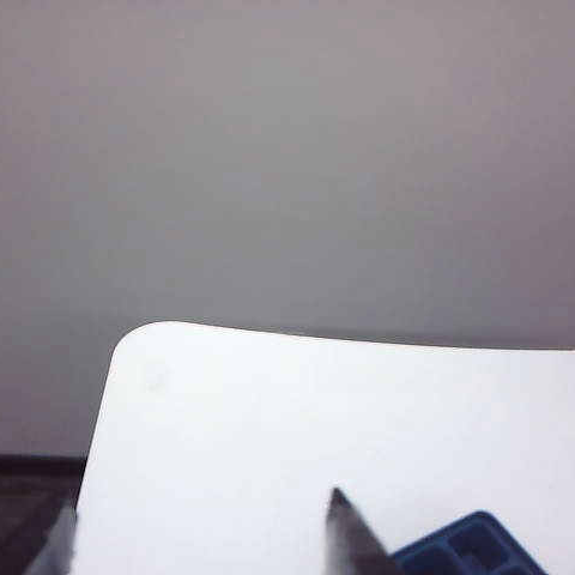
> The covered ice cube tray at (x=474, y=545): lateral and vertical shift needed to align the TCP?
right: 14.6cm, down: 22.4cm
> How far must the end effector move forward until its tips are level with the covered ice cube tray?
~15.6cm
